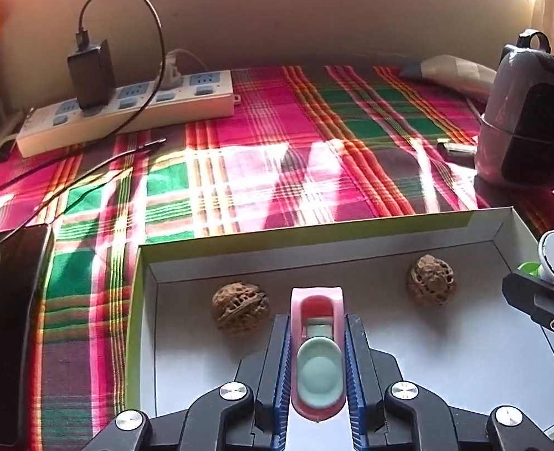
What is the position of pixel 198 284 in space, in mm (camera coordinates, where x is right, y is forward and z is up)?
(-46, 194, -34)

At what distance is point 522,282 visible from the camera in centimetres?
12.5

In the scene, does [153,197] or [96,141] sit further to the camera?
[96,141]

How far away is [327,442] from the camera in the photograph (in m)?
0.134

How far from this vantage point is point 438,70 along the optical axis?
0.403 metres

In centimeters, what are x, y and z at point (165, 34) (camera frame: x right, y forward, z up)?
(-16.2, 40.5, 26.4)

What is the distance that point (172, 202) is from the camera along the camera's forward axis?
24.5 centimetres

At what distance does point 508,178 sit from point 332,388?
10.03 inches

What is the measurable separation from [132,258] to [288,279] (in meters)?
0.102

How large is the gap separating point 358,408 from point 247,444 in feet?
0.090

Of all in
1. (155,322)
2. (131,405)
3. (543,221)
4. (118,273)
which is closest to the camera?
(131,405)

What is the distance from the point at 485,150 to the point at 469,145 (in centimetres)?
7.6

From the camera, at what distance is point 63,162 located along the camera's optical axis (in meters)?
0.291

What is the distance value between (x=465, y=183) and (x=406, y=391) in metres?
0.251

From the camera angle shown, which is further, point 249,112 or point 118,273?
point 249,112

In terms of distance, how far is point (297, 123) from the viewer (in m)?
0.328

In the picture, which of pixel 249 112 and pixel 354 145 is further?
pixel 249 112

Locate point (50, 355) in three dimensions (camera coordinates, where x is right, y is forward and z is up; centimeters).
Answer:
(-13.7, 16.0, -7.4)

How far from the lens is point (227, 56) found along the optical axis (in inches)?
17.51

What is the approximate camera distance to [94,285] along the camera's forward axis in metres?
0.195

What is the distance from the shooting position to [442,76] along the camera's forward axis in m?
0.401

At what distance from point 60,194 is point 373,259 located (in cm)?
25.9

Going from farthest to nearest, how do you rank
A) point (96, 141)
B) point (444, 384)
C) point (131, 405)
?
point (96, 141) → point (444, 384) → point (131, 405)
